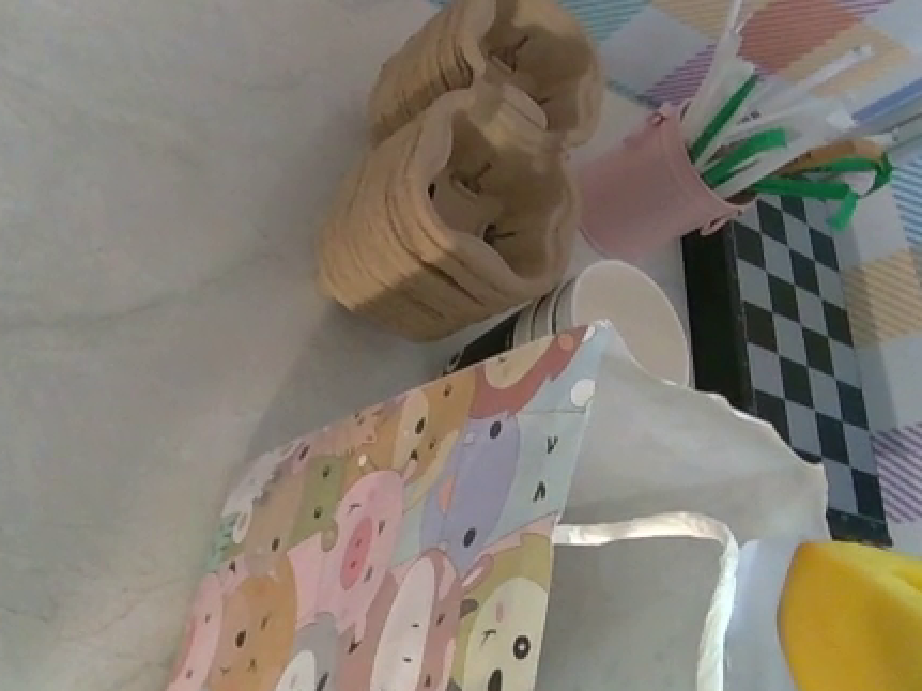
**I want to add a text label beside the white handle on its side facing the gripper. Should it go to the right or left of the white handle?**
left

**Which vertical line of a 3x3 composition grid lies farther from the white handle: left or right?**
left

